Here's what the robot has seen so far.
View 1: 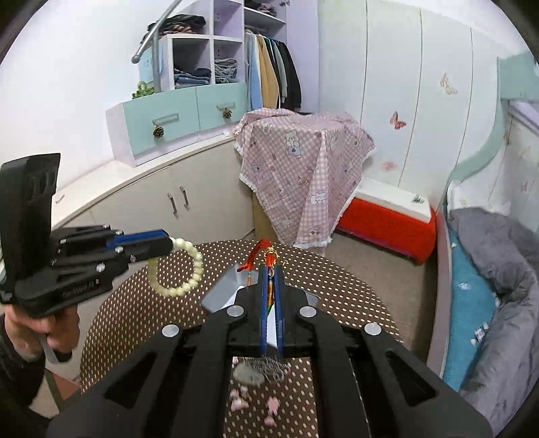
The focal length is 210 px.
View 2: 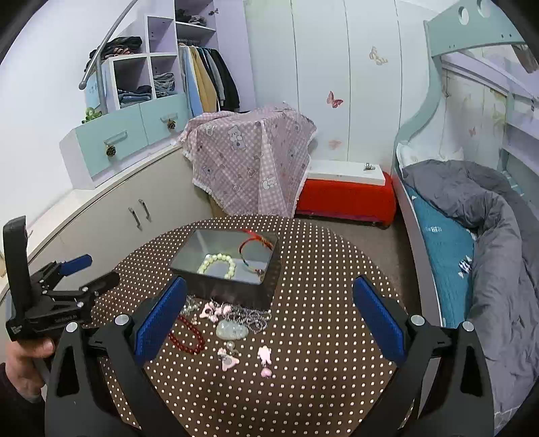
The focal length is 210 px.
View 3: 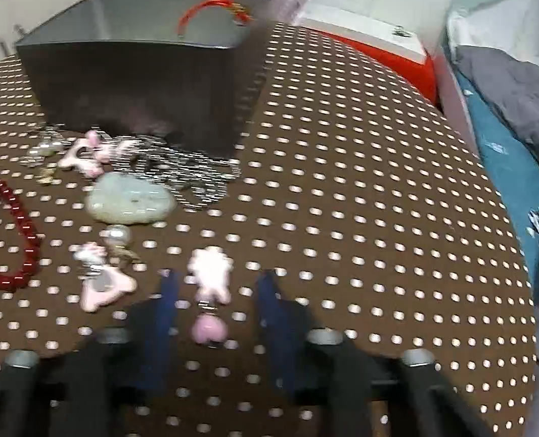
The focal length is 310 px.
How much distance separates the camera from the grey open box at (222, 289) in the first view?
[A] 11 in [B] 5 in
[A] 11 in
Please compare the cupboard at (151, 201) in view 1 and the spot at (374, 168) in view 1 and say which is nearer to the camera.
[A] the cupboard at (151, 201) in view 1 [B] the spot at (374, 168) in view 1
[A] the cupboard at (151, 201) in view 1
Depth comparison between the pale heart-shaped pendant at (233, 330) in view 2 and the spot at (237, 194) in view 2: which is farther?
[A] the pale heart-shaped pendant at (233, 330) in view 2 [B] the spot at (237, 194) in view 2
[B] the spot at (237, 194) in view 2
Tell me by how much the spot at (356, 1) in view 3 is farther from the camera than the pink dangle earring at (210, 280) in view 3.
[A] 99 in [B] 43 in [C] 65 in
[B] 43 in
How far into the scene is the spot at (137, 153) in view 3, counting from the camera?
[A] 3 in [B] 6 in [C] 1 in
[B] 6 in
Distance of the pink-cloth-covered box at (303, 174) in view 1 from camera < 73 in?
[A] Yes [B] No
[A] Yes
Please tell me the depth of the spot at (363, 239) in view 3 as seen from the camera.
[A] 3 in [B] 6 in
[B] 6 in
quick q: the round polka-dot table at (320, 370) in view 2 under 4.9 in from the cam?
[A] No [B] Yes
[A] No
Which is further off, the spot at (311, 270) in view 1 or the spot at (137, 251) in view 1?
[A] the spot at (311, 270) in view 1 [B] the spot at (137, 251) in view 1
[A] the spot at (311, 270) in view 1
